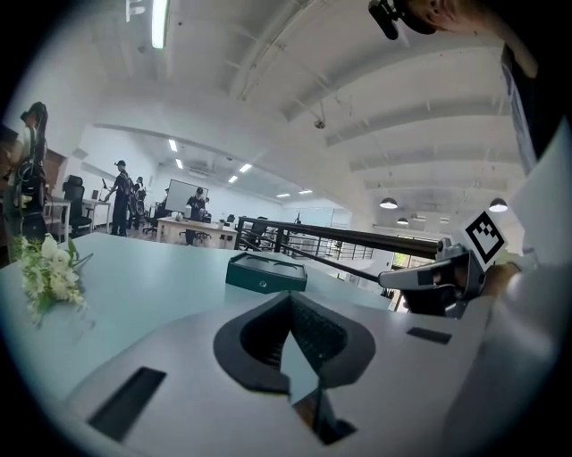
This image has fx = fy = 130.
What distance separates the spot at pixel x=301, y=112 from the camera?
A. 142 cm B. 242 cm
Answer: B.
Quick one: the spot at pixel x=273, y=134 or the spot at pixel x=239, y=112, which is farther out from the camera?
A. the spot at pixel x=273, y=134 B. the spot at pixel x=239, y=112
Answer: A.
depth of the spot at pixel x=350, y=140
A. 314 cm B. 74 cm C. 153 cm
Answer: A.
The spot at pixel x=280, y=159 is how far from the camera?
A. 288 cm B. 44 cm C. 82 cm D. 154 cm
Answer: A.
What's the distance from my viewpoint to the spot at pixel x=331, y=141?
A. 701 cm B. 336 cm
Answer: B.
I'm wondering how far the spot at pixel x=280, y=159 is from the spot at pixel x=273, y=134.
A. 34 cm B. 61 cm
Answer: B.
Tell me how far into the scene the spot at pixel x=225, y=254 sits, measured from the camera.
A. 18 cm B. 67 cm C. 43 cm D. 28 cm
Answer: B.
